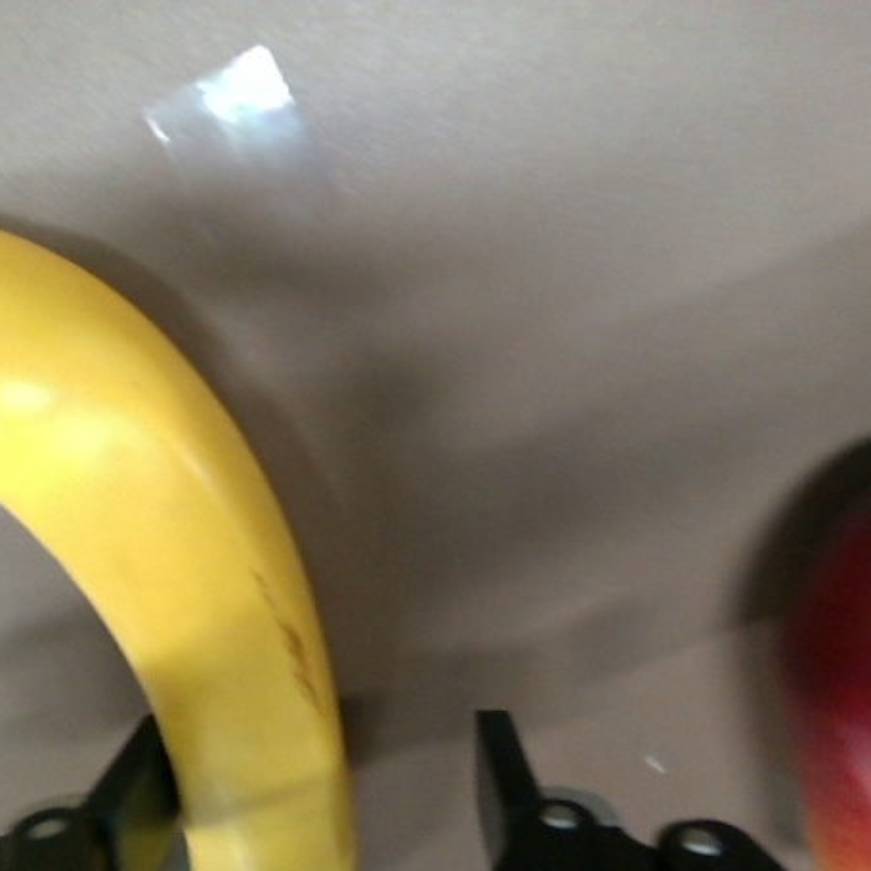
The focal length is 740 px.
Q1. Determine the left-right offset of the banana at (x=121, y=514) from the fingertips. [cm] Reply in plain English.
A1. With respect to the gripper tips, the lateral displacement of the banana is 3.0 centimetres to the left.

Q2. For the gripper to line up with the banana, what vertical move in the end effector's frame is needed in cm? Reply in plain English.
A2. In the gripper's own frame, the banana's up/down displacement from the approach line is 5.8 centimetres up.

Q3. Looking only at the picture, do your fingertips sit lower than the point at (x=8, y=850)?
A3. No.

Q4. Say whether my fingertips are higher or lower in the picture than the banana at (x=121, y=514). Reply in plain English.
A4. The fingertips are lower in the picture.

